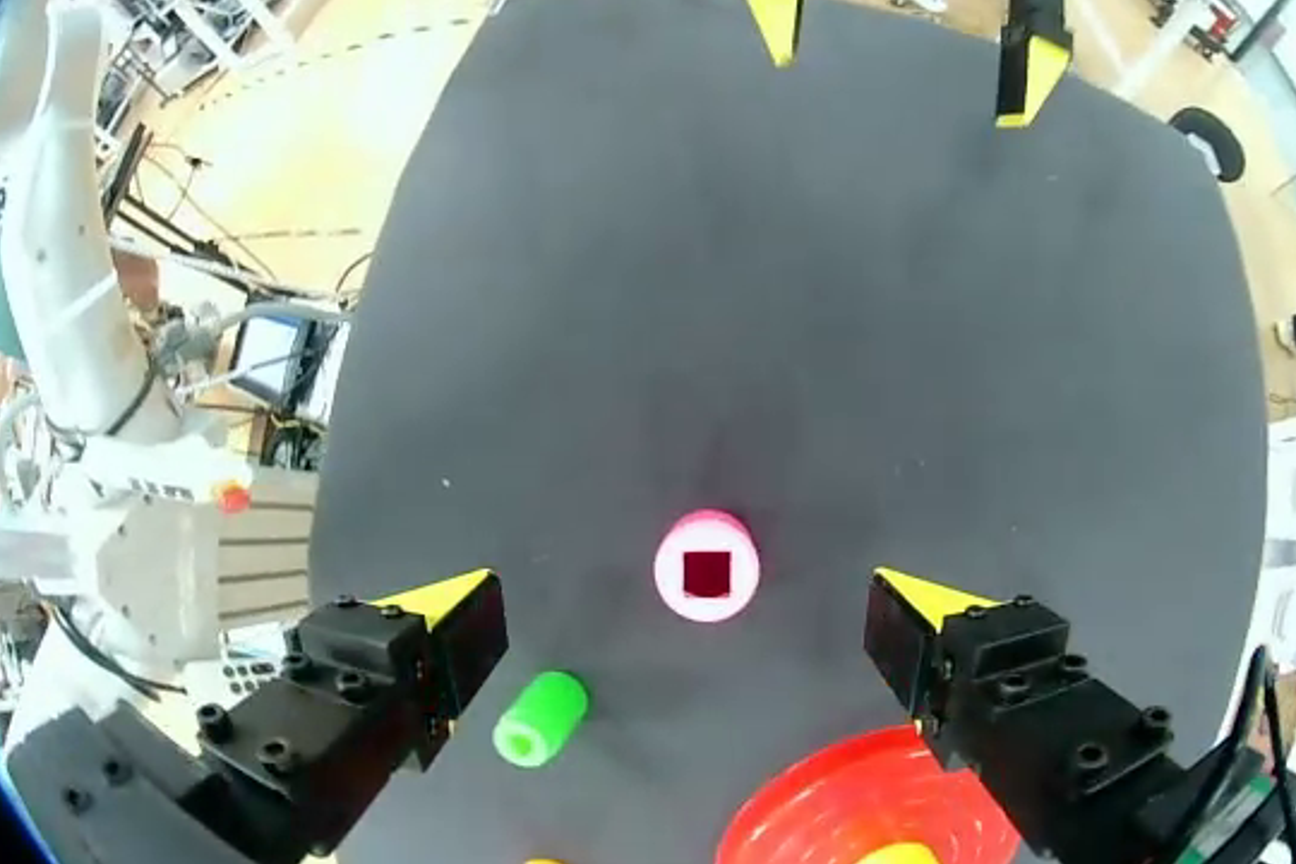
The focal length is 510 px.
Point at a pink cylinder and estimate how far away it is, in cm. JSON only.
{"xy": [709, 560], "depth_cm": 16.6}
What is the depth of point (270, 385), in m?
0.642
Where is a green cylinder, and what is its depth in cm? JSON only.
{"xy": [531, 730], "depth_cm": 15.2}
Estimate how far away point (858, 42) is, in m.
0.267
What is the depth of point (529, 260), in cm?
24.5
